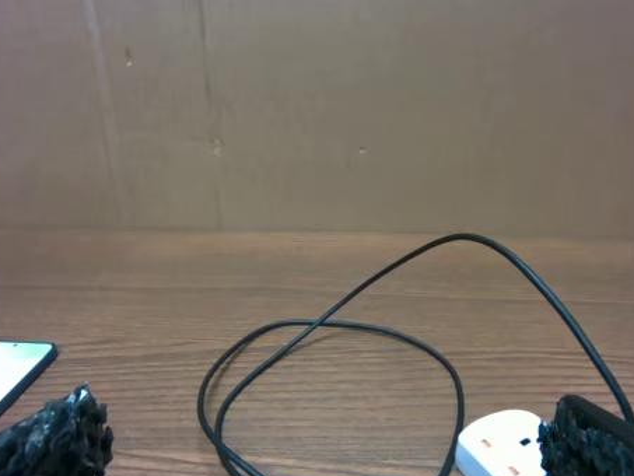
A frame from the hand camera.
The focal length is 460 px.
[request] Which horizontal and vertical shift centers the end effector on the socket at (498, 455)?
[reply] 10.0 centimetres right and 15.6 centimetres down to line up with the socket at (498, 455).
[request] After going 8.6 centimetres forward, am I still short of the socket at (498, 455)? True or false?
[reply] true
